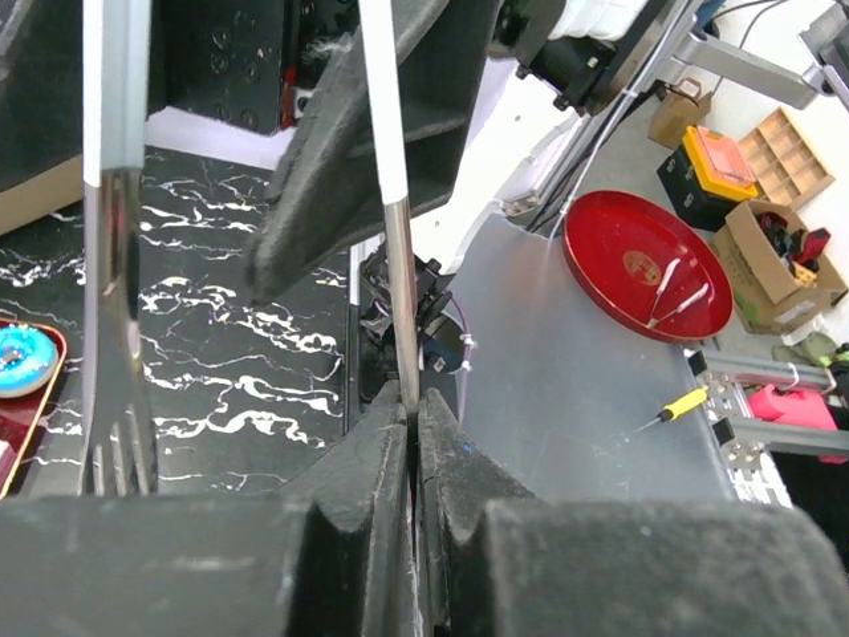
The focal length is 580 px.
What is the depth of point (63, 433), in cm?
50.9
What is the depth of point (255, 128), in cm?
18.0
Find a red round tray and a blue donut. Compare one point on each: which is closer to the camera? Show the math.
Red round tray: at (624, 238), depth ≈ 94.6 cm
Blue donut: at (11, 361), depth ≈ 50.3 cm
Comparison: 50.3 < 94.6
Closer to the camera: blue donut
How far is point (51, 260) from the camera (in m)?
0.60
